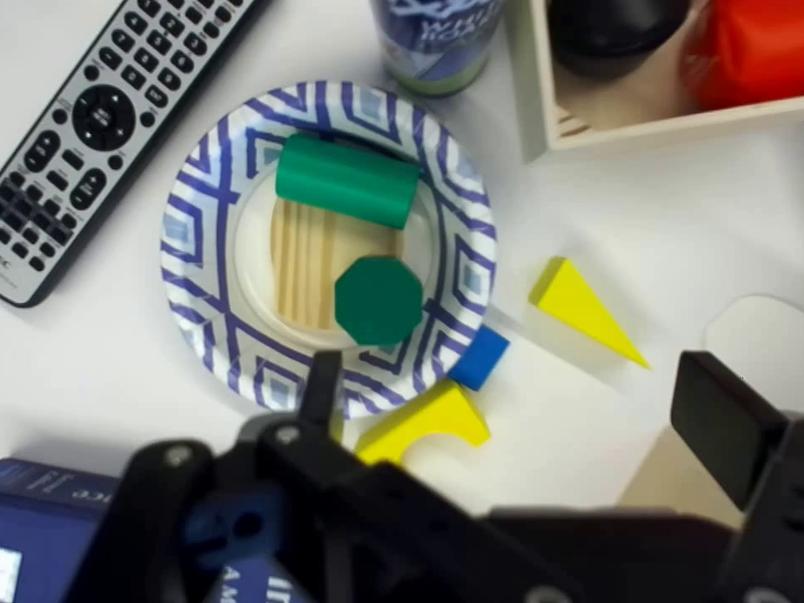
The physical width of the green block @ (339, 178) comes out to 2.9 cm.
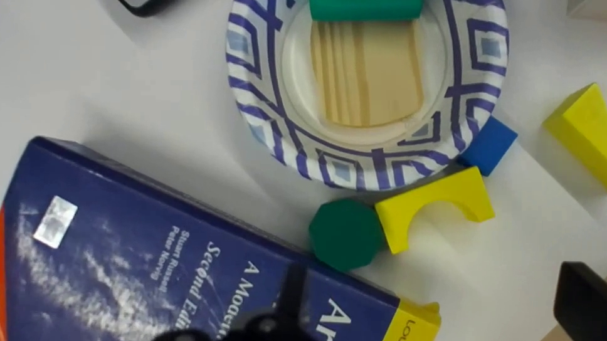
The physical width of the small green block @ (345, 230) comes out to 3.9 cm.
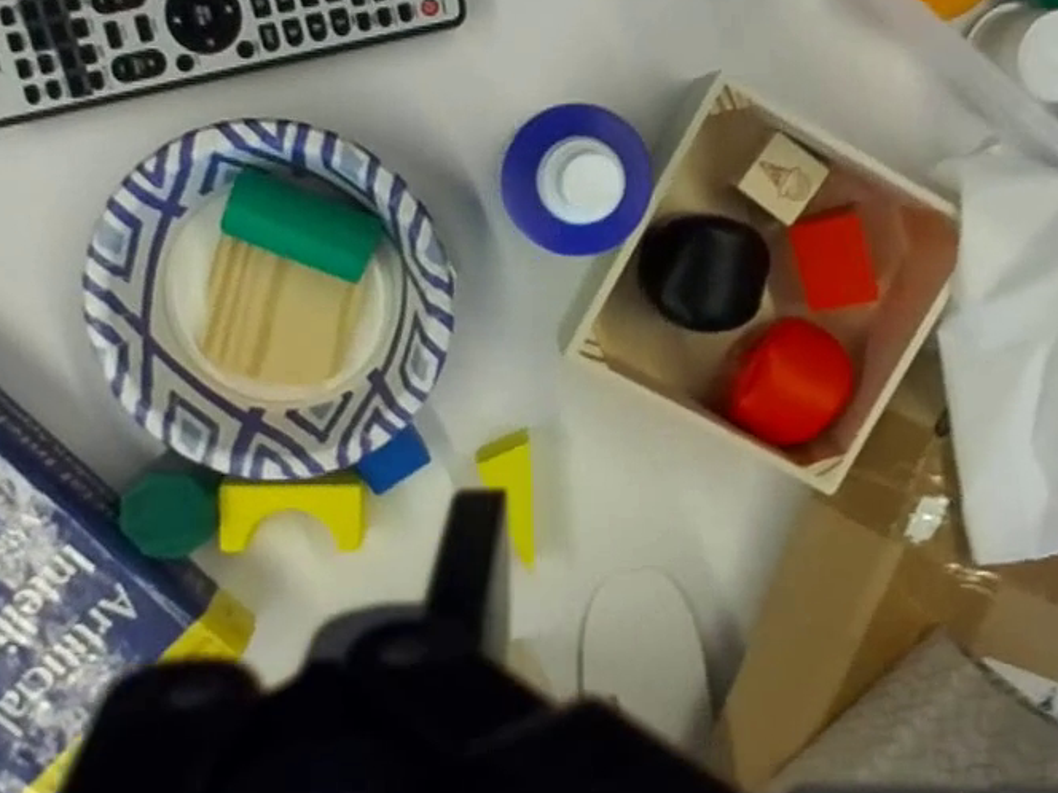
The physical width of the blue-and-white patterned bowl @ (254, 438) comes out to 15.2 cm.
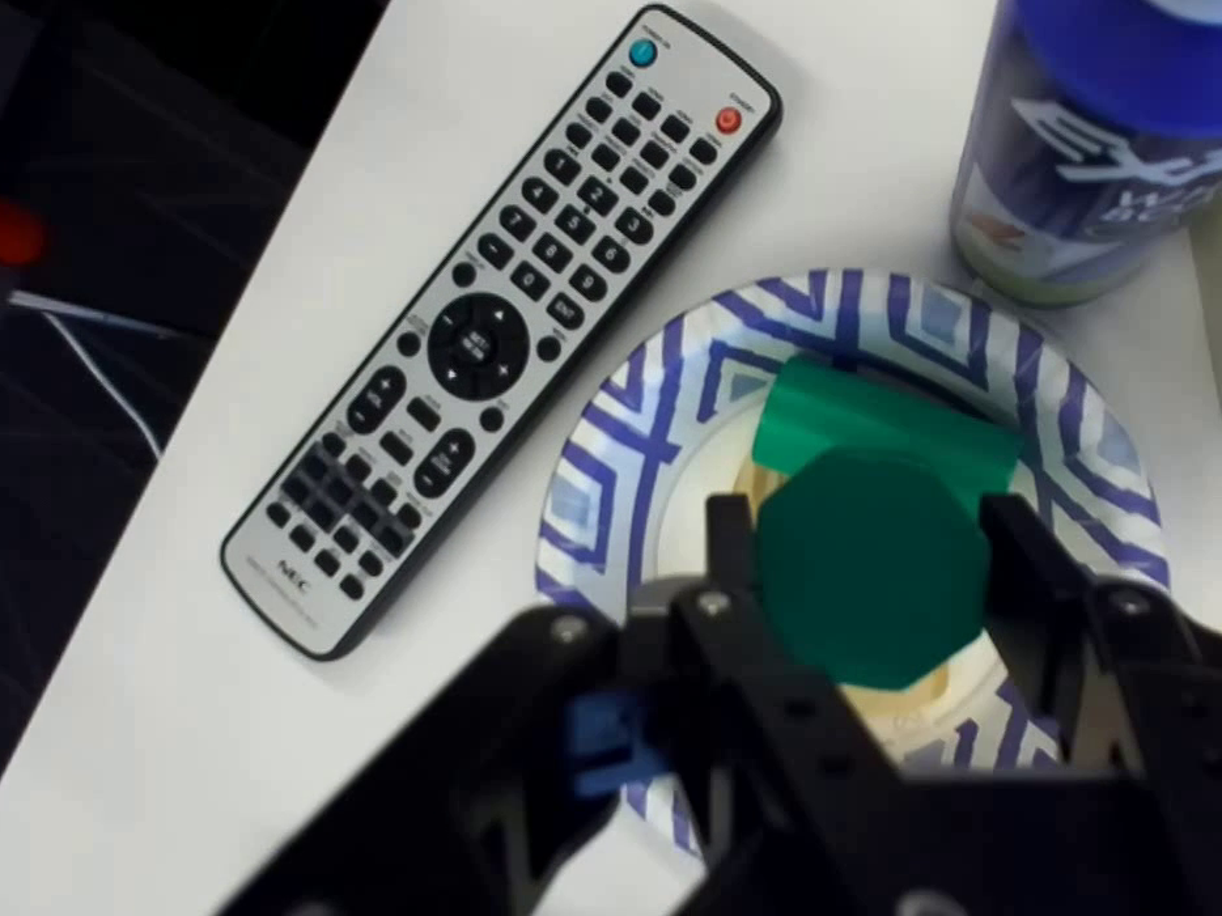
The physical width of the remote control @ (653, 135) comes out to 4.9 cm.
